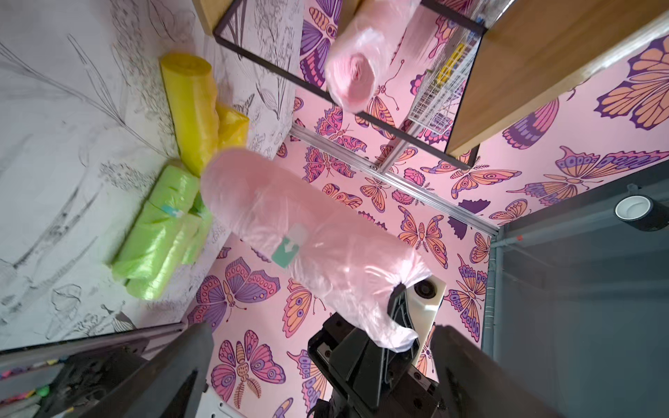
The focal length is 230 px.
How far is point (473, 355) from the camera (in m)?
0.079
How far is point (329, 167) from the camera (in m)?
0.960
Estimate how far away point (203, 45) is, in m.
0.298
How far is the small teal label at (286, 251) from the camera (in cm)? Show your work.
True size ≈ 1.7 cm
Endpoints: (277, 264), (293, 241)
Size in pixels = √((293 - 277)² + (264 - 241)²) = 28 px
Distance = focal length · true size / size in pixels = 230 · 1.7 / 28 = 14.0 cm
